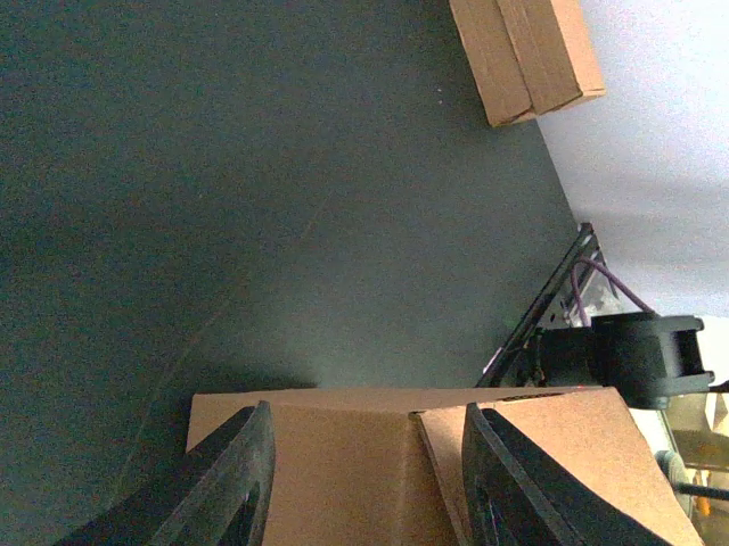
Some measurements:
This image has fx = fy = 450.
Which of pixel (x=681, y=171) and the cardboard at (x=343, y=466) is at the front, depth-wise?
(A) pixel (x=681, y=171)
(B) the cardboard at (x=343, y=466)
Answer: (B)
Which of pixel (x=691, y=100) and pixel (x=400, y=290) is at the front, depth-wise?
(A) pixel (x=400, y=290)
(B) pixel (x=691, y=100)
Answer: (A)
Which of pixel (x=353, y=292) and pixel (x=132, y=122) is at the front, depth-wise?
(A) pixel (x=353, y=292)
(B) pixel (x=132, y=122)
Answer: (B)
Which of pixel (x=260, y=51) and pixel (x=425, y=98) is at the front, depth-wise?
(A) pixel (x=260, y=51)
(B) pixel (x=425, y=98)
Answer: (A)
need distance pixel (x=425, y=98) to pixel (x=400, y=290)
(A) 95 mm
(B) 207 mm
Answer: (B)
